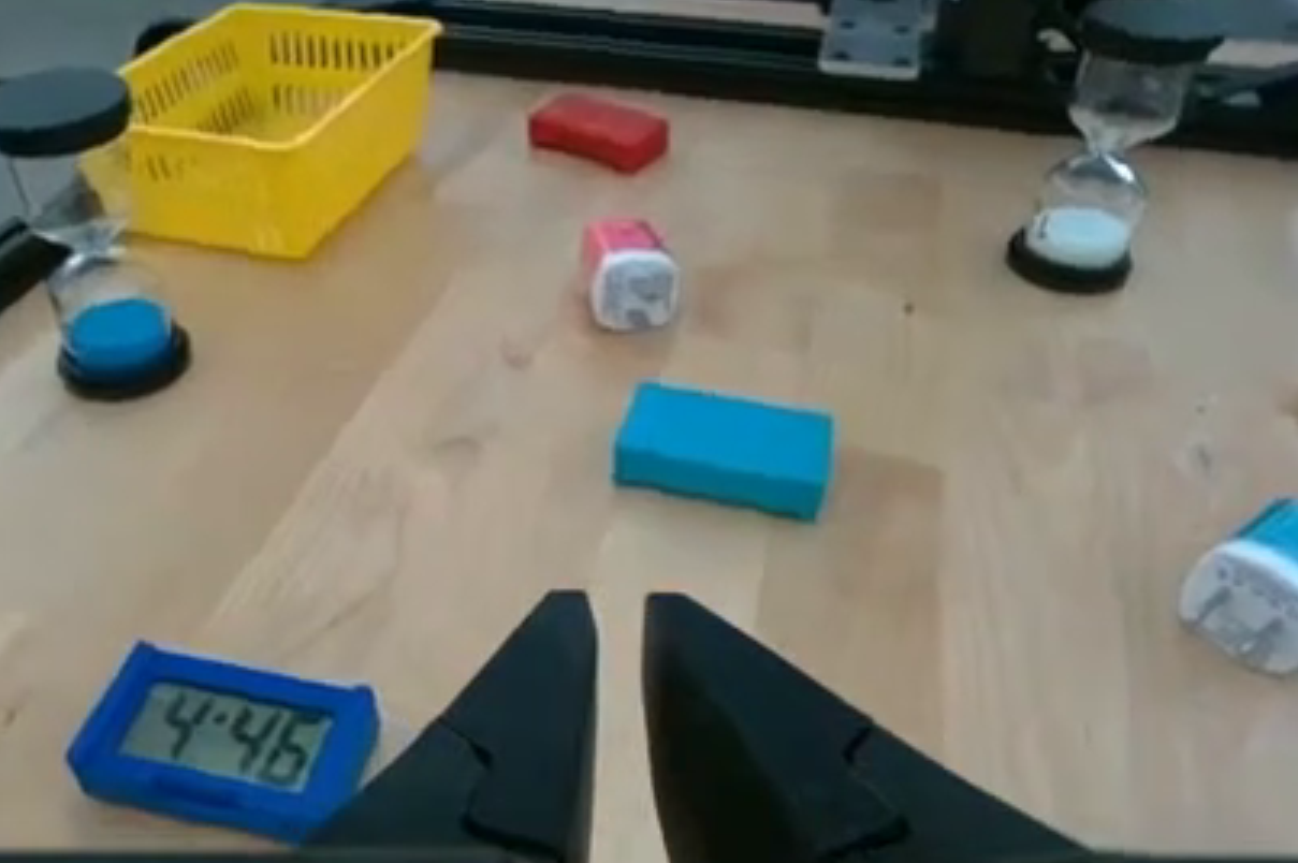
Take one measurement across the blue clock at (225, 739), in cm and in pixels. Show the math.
Real size ≈ 3.5 cm
Opposite edges: (208, 824), (240, 669)
Size in the image = √((240 − 208)² + (824 − 669)²) = 158 px
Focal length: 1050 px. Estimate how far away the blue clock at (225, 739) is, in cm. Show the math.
Distance = focal length × real size ÷ size in the image = 1050 × 3.5 ÷ 158 = 23.3 cm
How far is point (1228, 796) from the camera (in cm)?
23.5
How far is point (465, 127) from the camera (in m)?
0.535
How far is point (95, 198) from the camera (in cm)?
32.5
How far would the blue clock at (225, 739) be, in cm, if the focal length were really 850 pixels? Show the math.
Distance = focal length × real size ÷ size in the image = 850 × 3.5 ÷ 158 = 18.8 cm
